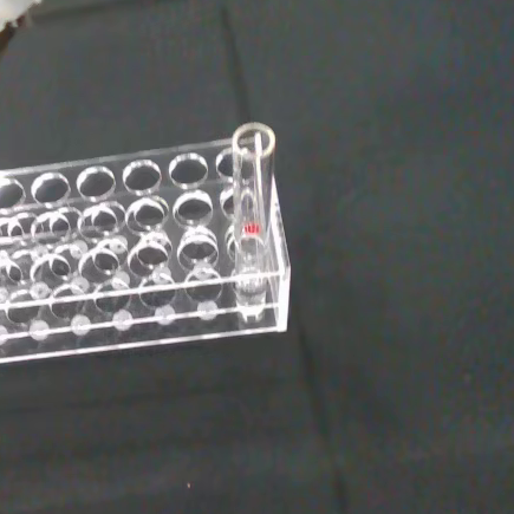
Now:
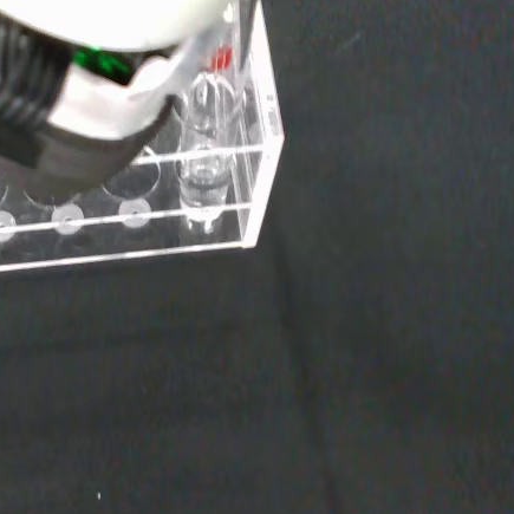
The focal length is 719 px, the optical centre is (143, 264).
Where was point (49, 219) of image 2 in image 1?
[152, 315]
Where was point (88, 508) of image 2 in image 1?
[183, 494]
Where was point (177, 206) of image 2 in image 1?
[234, 305]
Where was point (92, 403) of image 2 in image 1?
[184, 430]
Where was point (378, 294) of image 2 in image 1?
[366, 360]
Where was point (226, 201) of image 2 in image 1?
[265, 301]
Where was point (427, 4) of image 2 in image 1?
[396, 170]
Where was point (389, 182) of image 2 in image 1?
[372, 287]
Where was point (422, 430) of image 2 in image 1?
[395, 446]
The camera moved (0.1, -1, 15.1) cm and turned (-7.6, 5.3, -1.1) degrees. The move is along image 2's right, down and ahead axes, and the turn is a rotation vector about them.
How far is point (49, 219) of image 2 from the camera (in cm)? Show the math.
In image 1: (152, 315)
Lens distortion: small
Without the rotation = (152, 315) rotated by (7.6, -5.3, 1.1) degrees = (85, 219)
Disparity in x = 85 - 49 = 36 px
Pixels from centre = 85 - 143 = -58 px
Depth = (focal length · move right - pixels from centre · move ahead) / disparity = (719 · 0.1 - (-58) · 15.1) / 36 = (71.9 - (-875.8)) / 36 = 947.7 / 36 = 26.3 cm
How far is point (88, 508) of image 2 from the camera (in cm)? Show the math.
In image 1: (183, 494)
Lens distortion: small
Without the rotation = (183, 494) rotated by (7.6, -5.3, 1.1) degrees = (113, 392)
Disparity in y = 392 - 508 = -116 px
Pixels from centre = 392 - 264 = 128 px
Depth = (focal length · move down - pixels from centre · move ahead) / disparity = (719 · (-1) - 128 · 15.1) / (-116) = (-719 - 1932.8) / (-116) = -2651.8 / (-116) = 22.9 cm
